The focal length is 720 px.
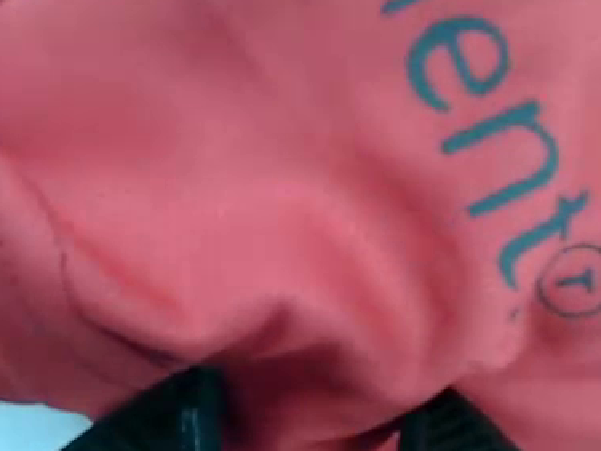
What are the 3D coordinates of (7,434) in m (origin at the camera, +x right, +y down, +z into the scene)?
(-0.049, 0.035, 0.115)

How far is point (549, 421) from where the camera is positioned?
13.4cm

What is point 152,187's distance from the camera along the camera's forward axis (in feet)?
0.357

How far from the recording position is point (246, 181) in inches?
4.33

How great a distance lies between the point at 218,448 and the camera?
0.386ft

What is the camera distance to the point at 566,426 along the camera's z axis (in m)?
0.134

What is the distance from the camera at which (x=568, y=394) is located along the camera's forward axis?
13.3 cm

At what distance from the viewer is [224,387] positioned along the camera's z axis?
123 mm

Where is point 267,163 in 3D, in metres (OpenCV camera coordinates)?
(-0.005, -0.009, 0.110)

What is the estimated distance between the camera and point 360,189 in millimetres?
112

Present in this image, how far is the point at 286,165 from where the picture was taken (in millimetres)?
110
